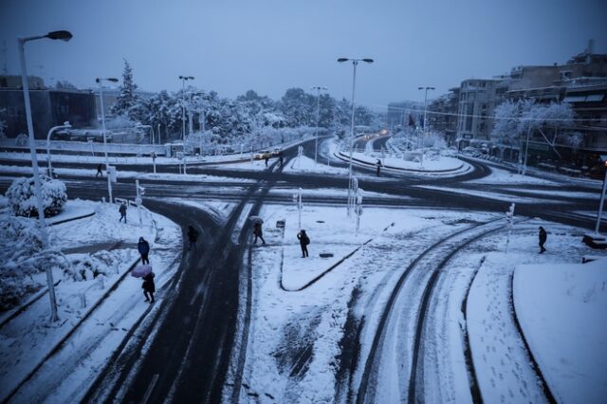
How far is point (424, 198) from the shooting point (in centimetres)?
2900

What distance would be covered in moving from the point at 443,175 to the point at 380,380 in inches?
1425

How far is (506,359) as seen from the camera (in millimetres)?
9531

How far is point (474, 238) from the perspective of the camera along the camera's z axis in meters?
19.9

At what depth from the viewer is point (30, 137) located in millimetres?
10125

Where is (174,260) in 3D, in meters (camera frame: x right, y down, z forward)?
(-5.97, 2.69, 16.06)

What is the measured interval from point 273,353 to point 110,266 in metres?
8.98

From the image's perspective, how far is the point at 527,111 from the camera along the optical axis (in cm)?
5206

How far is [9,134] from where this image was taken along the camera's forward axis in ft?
195

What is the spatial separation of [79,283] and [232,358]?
25.7 ft

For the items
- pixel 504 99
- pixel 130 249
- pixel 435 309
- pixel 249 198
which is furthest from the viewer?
pixel 504 99

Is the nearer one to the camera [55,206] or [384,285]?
[384,285]

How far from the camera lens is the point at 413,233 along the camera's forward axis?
20359 mm

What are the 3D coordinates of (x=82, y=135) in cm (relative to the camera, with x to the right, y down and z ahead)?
(-3878, -1171, 6103)

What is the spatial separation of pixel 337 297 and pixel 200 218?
12474mm

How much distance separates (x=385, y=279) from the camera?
14.4m

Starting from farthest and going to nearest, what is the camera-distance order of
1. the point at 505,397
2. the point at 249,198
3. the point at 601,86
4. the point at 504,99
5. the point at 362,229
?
the point at 504,99 → the point at 601,86 → the point at 249,198 → the point at 362,229 → the point at 505,397

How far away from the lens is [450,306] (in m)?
12.3

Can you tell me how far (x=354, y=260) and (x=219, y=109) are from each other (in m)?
53.7

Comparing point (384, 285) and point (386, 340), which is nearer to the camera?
point (386, 340)

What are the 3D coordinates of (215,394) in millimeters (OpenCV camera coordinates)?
(-2089, 4572, 8297)

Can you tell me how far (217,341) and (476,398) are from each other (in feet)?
22.6

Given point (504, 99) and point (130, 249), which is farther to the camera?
point (504, 99)
